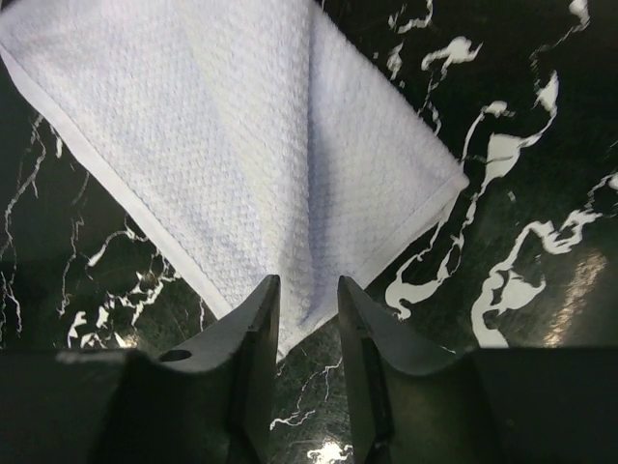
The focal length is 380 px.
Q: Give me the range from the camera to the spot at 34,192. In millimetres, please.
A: 235
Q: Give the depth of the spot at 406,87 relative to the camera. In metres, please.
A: 0.17
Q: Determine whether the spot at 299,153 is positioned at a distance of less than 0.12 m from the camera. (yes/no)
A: no
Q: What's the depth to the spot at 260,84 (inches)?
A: 6
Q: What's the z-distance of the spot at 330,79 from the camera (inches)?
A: 6
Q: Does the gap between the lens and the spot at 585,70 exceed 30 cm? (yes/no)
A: no
